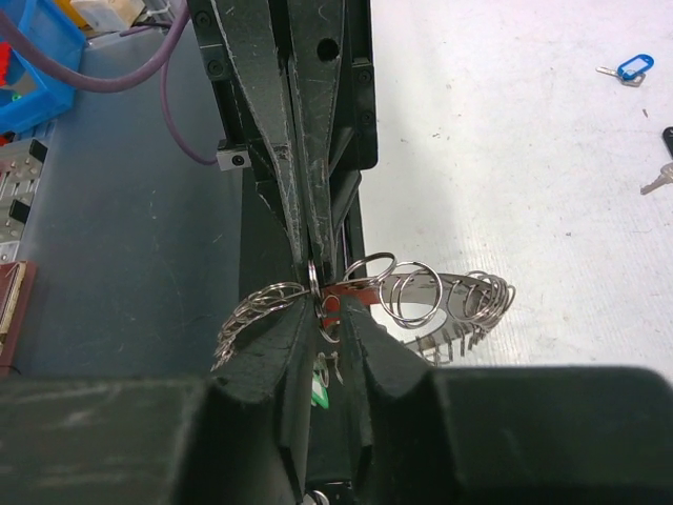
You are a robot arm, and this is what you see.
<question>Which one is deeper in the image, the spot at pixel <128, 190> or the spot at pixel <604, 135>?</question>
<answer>the spot at pixel <128, 190></answer>
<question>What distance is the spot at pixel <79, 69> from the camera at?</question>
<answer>30.9 inches</answer>
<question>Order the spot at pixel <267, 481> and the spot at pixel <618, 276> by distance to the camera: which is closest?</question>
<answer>the spot at pixel <267, 481></answer>
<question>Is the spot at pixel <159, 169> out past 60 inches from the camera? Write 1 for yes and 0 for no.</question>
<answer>0</answer>
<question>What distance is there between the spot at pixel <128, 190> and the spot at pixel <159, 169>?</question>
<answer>2.2 inches</answer>
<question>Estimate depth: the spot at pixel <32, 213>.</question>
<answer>25.8 inches</answer>
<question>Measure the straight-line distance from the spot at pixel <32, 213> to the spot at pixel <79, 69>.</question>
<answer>12.4 inches</answer>
